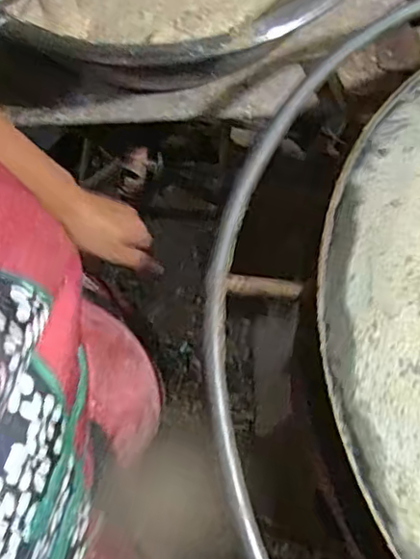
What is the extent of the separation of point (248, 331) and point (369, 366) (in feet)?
2.580

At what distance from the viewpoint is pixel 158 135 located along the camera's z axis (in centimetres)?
148.4

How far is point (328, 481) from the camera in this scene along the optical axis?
109.7 cm

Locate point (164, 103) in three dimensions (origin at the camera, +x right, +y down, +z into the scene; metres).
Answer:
(-0.062, -0.242, 0.793)

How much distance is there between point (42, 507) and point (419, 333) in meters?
0.332

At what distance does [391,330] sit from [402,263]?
0.193 feet

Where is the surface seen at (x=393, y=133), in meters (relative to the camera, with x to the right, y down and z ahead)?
(0.168, -0.135, 0.537)

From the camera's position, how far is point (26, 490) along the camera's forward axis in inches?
9.20

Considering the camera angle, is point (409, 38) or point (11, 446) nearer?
point (11, 446)

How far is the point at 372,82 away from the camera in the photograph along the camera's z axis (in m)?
0.768

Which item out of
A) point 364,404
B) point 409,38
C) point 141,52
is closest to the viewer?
point 364,404

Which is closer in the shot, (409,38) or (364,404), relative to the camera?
(364,404)

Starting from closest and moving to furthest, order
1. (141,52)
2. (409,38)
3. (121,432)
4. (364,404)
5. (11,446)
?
(11,446), (121,432), (364,404), (141,52), (409,38)

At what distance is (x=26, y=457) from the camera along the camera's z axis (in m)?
0.236

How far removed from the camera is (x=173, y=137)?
1471 mm

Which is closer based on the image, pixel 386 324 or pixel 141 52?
pixel 386 324

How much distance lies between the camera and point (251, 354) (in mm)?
1242

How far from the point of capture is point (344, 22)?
828 millimetres

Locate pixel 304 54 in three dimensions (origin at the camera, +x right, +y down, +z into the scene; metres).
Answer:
(0.134, -0.320, 0.813)

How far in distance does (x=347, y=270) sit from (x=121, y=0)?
507 mm

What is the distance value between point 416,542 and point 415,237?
0.741 feet

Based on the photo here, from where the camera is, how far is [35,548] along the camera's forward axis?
0.238 m

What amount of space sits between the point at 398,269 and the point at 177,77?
16.73 inches
